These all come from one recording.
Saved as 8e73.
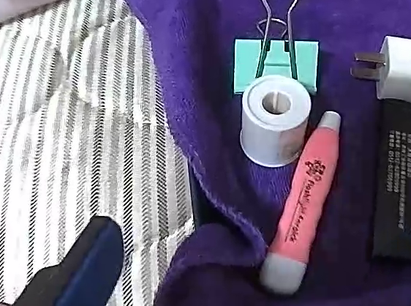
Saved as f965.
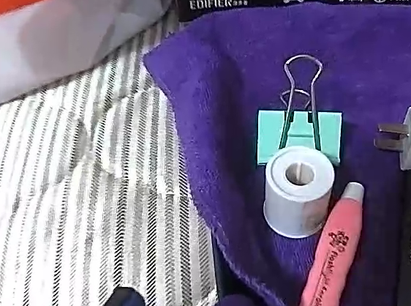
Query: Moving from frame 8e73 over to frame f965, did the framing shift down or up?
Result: up
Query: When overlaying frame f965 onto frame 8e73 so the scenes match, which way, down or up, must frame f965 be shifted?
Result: up
